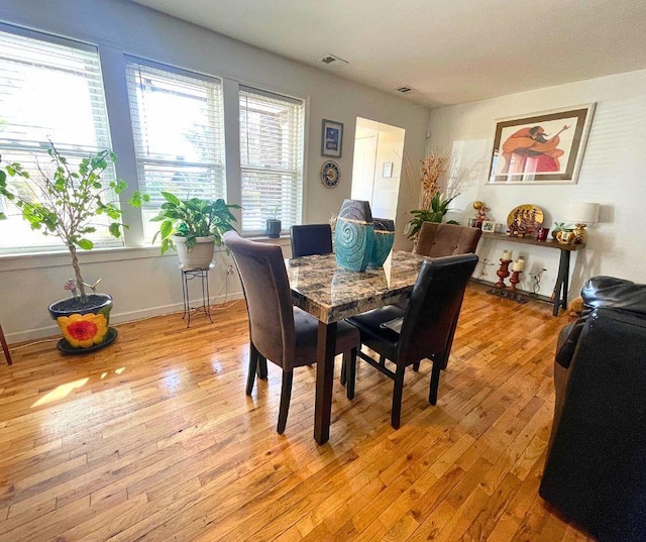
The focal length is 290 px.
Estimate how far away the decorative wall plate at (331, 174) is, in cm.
362.7
